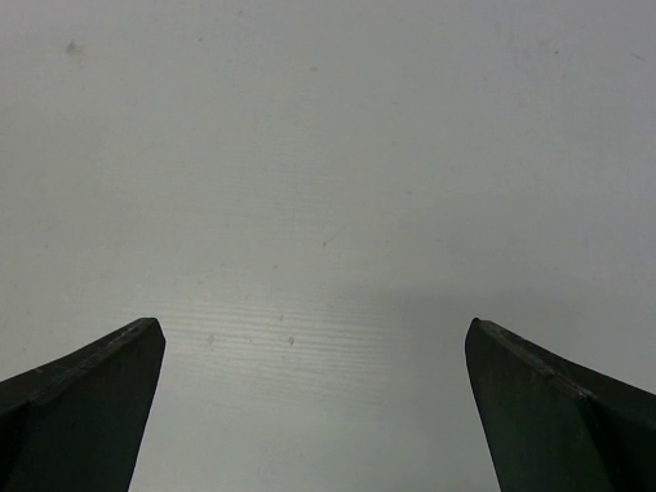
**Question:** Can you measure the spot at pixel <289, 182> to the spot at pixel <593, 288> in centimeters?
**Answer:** Looks like 20.9 cm.

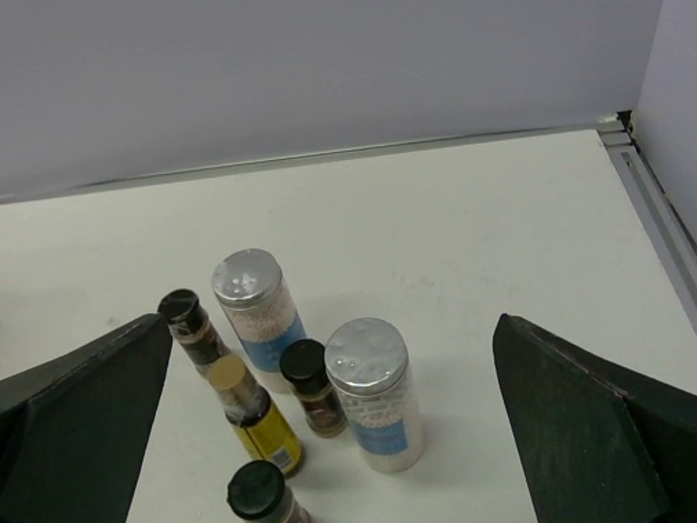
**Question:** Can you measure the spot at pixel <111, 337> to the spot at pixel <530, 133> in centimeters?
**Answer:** Looks like 74.5 cm.

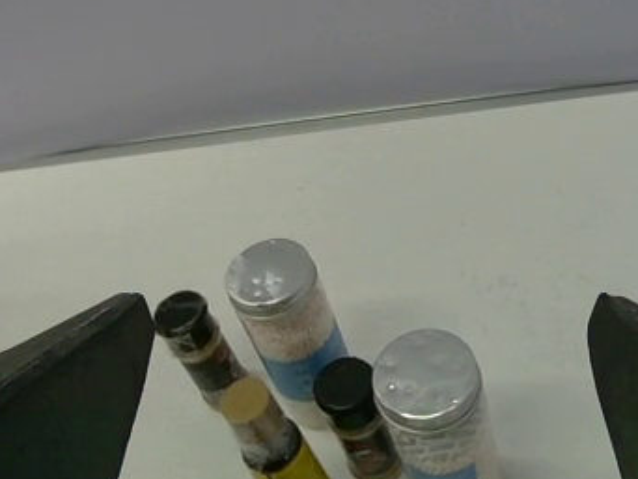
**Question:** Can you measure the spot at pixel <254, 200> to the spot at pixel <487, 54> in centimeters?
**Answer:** Looks like 29.1 cm.

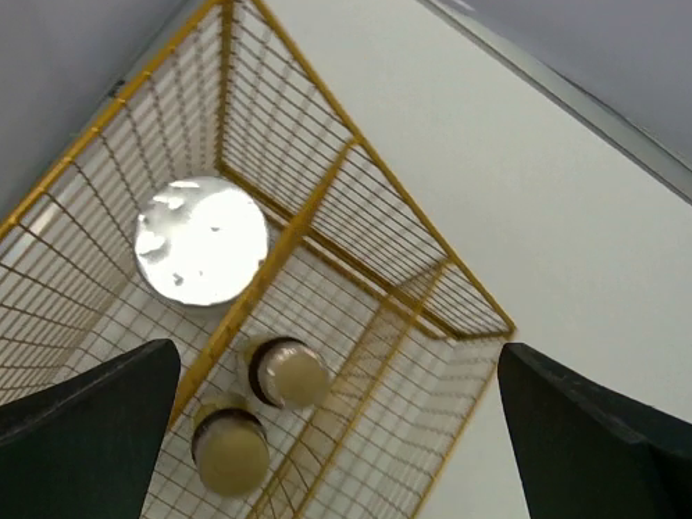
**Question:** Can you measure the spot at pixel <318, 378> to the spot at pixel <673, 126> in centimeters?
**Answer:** Looks like 48.0 cm.

